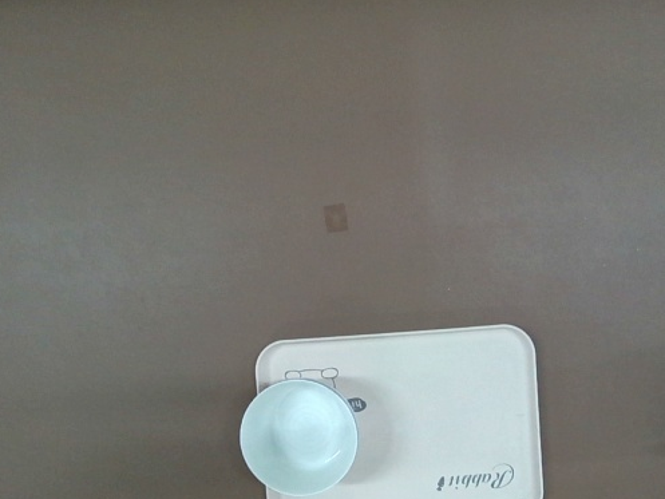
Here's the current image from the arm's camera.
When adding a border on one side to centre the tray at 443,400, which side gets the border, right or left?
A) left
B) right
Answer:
B) right
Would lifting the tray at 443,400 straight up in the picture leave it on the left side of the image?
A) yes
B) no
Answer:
B) no
